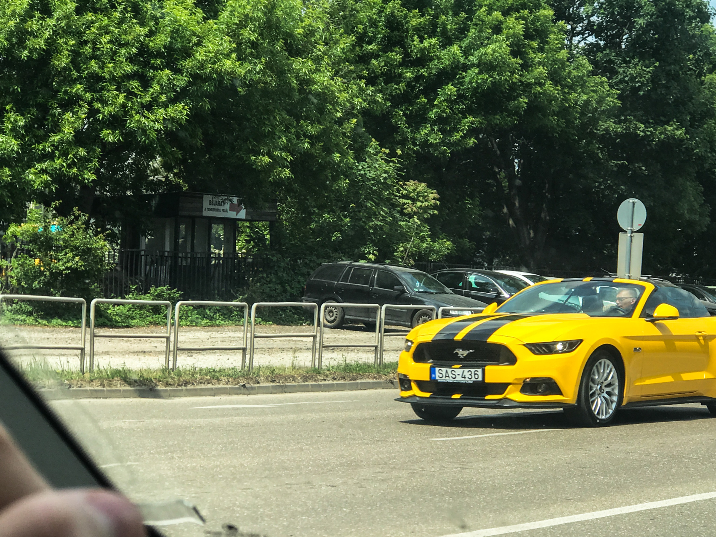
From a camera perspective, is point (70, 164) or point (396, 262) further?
point (396, 262)

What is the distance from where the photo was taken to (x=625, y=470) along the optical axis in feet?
24.2

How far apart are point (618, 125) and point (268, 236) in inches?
518

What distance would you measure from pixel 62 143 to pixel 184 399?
10107mm

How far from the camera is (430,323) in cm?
1075

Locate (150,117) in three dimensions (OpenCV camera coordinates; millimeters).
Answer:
(-4177, -3045, 20841)

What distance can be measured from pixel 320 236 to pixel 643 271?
18.1m

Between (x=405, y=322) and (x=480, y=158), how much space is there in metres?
21.3

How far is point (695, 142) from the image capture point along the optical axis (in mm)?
37304

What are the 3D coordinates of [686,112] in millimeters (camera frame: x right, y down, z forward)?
(12028, -5689, 37192)

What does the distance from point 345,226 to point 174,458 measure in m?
25.1

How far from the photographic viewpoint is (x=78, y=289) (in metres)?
7.14

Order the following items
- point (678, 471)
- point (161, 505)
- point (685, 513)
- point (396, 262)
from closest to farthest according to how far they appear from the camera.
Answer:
point (161, 505), point (685, 513), point (678, 471), point (396, 262)

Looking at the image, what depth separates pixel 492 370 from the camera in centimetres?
976

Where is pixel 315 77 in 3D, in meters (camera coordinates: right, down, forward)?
(-1.14, -5.17, 27.88)

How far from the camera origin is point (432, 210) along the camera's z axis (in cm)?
3217

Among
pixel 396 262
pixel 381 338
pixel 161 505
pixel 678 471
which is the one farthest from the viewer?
pixel 396 262

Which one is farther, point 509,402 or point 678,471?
point 509,402

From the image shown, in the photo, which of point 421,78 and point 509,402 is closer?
point 509,402

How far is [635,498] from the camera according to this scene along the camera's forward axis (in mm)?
6267

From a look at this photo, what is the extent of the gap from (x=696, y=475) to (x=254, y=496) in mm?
3374

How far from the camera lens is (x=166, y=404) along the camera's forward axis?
11.5 metres

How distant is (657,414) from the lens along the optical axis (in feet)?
38.0
